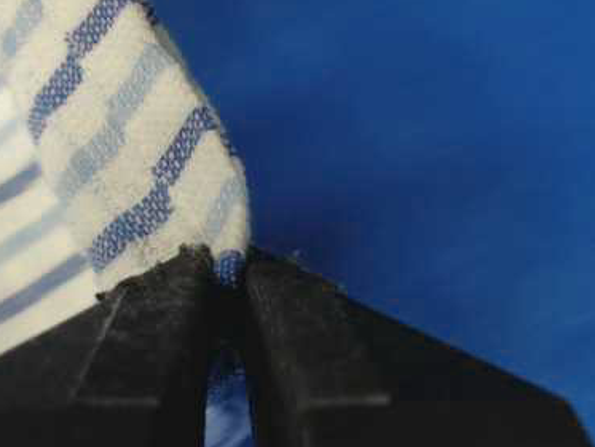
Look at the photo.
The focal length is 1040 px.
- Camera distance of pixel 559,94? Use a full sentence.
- As far as I can tell, pixel 559,94 is 27.1 centimeters from the camera.
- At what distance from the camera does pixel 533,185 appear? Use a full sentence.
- Seen from the camera, pixel 533,185 lies at a depth of 26.4 centimeters.
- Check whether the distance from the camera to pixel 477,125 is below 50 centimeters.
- yep
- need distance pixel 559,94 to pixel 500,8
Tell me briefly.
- Straight-line distance, pixel 559,94 to pixel 500,8: 2.8 centimeters.
